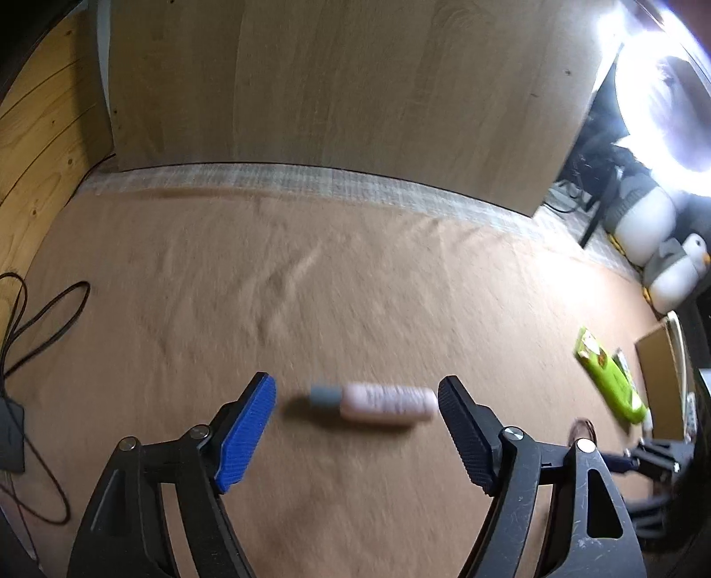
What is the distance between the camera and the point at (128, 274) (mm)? 163 mm
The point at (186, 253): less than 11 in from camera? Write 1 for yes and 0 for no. 1
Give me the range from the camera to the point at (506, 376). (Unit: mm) 184 mm
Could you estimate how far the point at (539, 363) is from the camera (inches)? 7.7 in
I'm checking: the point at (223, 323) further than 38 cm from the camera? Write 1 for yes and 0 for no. 0
